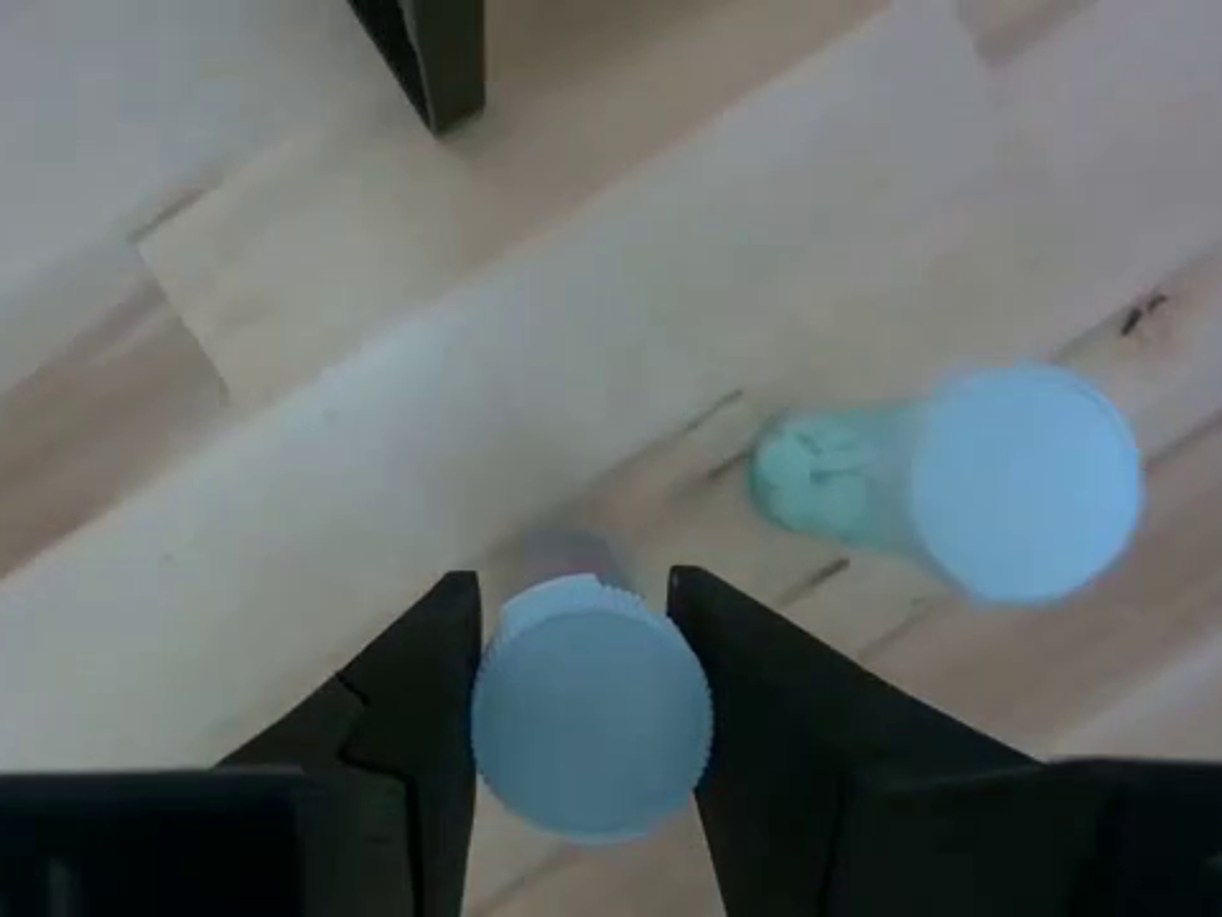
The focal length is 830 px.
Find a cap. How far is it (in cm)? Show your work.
Location: (510, 727)
Endpoints: (498, 799), (672, 624)
Apparent size = sqrt((672 - 498)**2 + (799 - 624)**2) = 247 px
True size ~ 2.5 cm
Distance from the camera = focal length * true size / apparent size = 830 * 2.5 / 247 = 8.4 cm
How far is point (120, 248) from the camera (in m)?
0.149
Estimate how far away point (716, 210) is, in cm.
15.0
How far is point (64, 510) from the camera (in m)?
0.150
